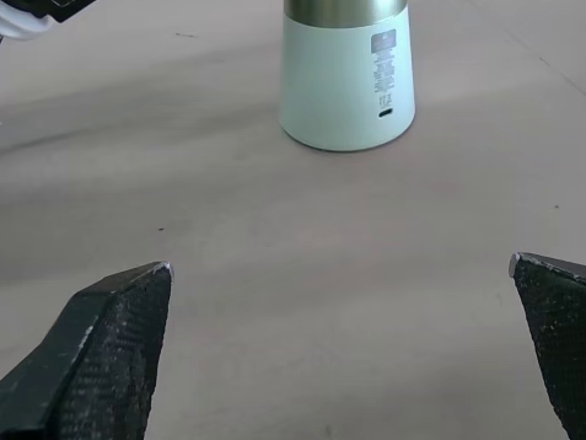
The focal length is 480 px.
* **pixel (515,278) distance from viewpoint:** 102 mm
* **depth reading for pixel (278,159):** 268 mm
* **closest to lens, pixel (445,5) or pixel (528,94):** pixel (528,94)
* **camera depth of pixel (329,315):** 190 mm
